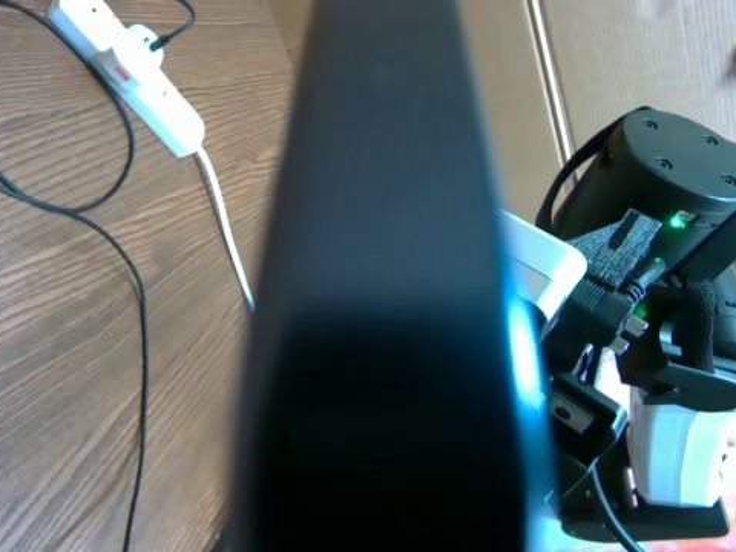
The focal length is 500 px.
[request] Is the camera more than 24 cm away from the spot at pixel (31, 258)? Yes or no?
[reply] yes
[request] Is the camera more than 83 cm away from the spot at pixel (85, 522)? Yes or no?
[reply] no
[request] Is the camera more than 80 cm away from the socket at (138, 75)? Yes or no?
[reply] no
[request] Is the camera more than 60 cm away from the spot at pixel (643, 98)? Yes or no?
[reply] yes
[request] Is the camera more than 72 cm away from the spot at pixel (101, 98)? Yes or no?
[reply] no
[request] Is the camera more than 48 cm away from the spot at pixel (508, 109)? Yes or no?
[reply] yes
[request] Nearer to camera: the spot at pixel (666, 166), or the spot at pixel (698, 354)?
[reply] the spot at pixel (666, 166)
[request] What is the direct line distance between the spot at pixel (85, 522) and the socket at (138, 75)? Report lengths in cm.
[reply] roughly 44.3 cm
